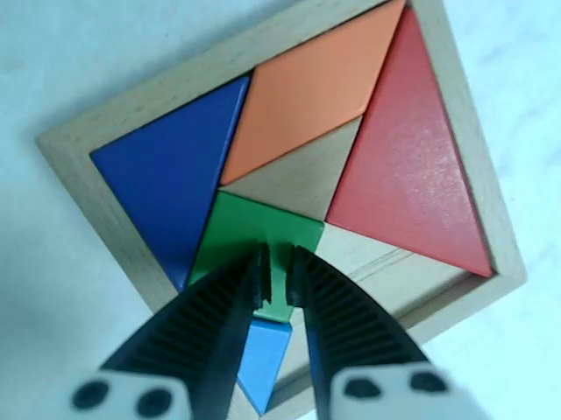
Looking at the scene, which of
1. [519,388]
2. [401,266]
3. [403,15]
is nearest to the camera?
[403,15]

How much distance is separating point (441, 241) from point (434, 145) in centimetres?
3.3

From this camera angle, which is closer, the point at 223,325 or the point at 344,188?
the point at 223,325

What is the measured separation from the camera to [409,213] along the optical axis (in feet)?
0.435

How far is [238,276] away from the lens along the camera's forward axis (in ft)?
0.369

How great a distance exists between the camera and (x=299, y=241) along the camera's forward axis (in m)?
0.125

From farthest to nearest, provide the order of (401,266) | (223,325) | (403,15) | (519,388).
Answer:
1. (519,388)
2. (401,266)
3. (403,15)
4. (223,325)

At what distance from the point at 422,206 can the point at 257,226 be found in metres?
0.056

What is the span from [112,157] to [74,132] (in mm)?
11

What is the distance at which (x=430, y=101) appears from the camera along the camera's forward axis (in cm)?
12.5

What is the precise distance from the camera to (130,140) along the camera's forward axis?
0.109m

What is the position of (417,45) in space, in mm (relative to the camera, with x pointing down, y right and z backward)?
(-50, 39, -120)

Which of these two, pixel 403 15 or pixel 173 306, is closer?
pixel 173 306

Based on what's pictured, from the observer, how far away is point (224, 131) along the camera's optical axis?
113 millimetres

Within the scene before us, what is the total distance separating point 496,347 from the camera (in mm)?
166

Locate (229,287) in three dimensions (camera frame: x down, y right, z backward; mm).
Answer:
(21, -16, -108)

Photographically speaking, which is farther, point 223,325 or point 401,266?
point 401,266

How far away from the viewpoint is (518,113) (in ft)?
0.472

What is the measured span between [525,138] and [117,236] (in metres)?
0.145

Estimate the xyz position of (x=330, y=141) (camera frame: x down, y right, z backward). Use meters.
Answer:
(-0.021, 0.013, -0.120)

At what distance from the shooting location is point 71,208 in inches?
4.65

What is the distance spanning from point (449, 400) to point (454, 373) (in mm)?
108

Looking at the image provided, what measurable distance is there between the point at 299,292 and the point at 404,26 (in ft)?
0.278
